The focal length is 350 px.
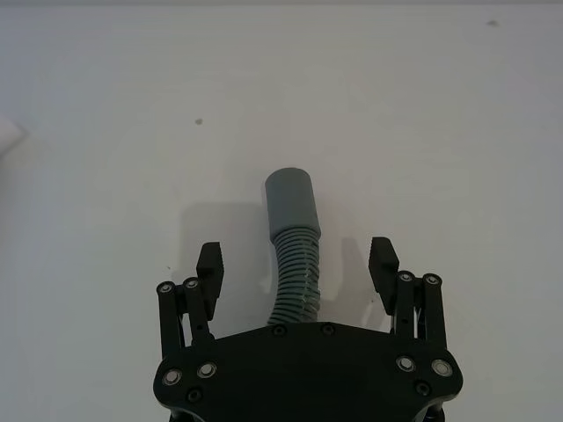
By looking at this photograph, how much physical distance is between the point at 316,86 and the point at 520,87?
0.176 metres

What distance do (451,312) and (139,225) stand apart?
205 millimetres

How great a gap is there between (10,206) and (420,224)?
0.946ft

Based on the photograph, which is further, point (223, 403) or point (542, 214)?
point (542, 214)

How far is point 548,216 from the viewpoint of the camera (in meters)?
0.227

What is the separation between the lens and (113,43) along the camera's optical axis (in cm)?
33.1

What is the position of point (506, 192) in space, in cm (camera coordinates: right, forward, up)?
(15.4, 23.7, 1.3)

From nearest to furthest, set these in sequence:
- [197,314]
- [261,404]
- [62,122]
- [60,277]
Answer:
[261,404] → [197,314] → [60,277] → [62,122]

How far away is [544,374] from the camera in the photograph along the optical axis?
0.597 ft

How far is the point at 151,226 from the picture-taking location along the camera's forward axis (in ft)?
0.774

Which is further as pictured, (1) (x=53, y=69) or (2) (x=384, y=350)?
(1) (x=53, y=69)

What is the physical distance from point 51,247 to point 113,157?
3.13 inches

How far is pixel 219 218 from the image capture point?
0.237 meters

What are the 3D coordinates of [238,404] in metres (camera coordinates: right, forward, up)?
(-0.012, 0.096, -0.054)

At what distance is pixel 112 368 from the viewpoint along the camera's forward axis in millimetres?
190

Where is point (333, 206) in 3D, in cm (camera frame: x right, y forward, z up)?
(3.5, 23.9, 0.3)

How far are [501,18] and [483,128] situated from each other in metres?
0.160

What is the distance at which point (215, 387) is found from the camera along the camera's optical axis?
0.102m

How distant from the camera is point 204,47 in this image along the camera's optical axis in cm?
33.0

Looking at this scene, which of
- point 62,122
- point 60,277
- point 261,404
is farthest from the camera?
point 62,122

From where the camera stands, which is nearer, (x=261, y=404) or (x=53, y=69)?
(x=261, y=404)

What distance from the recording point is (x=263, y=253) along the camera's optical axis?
0.222 m

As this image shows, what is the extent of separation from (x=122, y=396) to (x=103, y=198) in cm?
13.5
